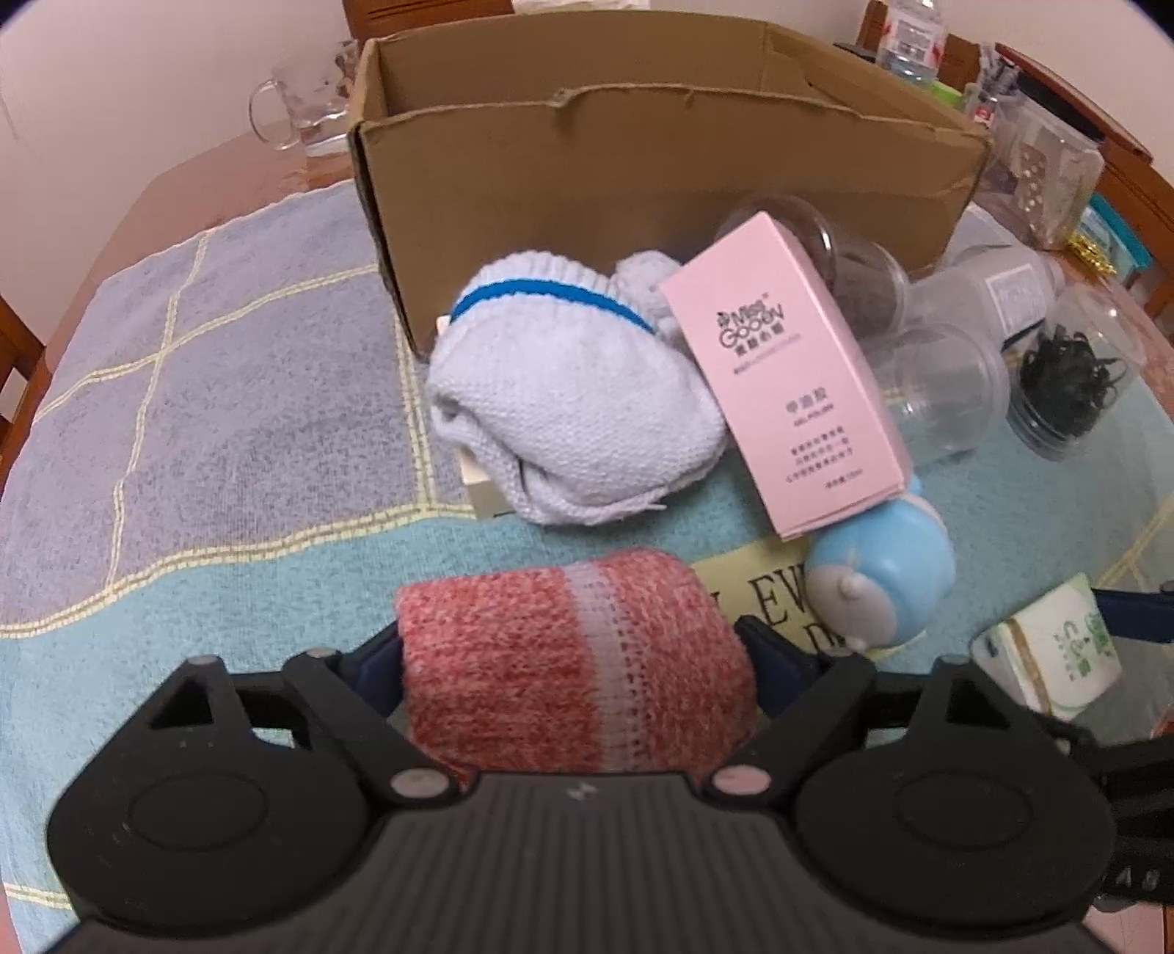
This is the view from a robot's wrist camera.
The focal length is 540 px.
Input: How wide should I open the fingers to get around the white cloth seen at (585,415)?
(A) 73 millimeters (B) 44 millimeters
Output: (A) 73 millimeters
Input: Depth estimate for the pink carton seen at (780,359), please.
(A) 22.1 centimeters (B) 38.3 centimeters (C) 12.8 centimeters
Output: (C) 12.8 centimeters
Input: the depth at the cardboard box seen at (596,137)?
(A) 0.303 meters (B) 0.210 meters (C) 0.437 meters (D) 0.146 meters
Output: (D) 0.146 meters
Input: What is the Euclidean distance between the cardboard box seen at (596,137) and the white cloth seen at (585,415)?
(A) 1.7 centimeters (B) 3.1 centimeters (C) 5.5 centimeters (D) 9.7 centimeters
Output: (D) 9.7 centimeters
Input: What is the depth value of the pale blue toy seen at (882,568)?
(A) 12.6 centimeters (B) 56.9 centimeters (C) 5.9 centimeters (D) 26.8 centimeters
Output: (A) 12.6 centimeters
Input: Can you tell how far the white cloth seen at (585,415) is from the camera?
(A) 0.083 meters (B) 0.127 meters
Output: (B) 0.127 meters
